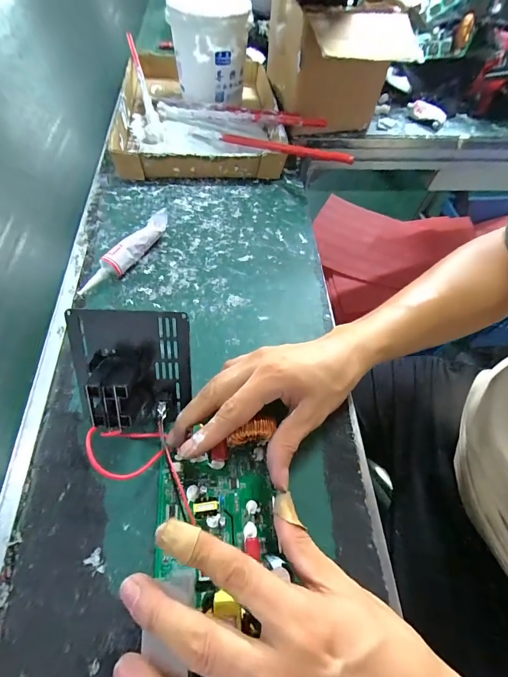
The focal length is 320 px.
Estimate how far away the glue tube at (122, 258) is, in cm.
34.7
